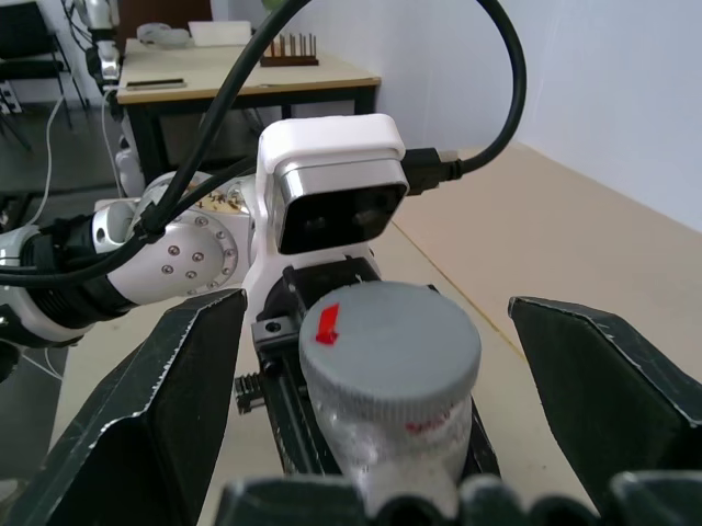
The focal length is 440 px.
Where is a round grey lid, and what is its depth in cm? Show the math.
Location: (391, 350)
Opposite edges: (299, 351), (479, 351)
Span in pixels = 479 - 299 = 180 px
Actual span ~ 4.5 cm
Depth = focal length * actual span / span in pixels = 440 * 4.5 / 180 = 11.0 cm
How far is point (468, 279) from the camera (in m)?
0.493
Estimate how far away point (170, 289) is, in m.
0.231
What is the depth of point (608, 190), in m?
0.711
